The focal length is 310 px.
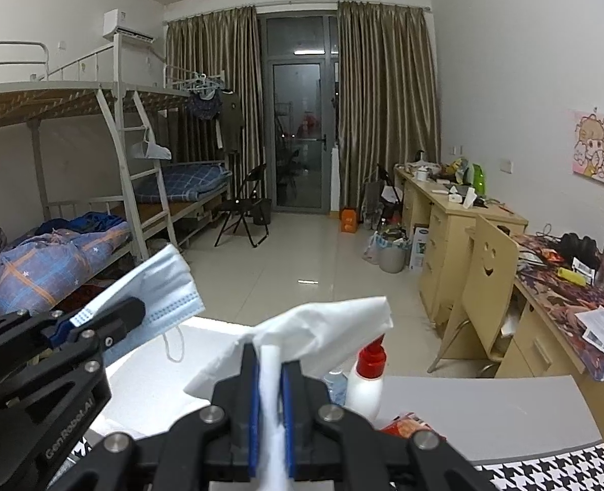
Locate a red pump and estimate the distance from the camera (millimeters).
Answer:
(368, 379), 272 millimeters

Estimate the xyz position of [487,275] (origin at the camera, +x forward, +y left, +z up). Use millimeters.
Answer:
(1008, -694, -94)

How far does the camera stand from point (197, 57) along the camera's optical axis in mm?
3290

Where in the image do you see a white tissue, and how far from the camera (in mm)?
(320, 328), 110 mm

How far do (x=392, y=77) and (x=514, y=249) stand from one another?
306.3 centimetres

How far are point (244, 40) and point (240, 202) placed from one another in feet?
6.80

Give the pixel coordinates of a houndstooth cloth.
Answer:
[548,481]

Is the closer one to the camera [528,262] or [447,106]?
[528,262]

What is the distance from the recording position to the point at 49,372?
0.304 feet

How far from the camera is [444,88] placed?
2911mm

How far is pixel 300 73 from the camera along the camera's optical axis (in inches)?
135.16

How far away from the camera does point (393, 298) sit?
212.8 centimetres

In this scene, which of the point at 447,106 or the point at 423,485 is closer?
the point at 423,485

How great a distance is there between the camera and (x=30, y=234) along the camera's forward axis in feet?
5.36

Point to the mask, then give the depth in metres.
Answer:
(167, 283), 0.177 metres

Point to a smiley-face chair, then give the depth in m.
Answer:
(484, 277), 1.024 m

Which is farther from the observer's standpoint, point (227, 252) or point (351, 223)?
point (351, 223)

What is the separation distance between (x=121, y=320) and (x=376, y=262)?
2.59 m

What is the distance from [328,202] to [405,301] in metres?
2.10

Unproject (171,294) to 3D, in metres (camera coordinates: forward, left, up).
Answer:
(0.179, 0.080, -0.030)

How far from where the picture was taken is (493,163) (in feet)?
6.53

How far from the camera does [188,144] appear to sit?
145.09 inches
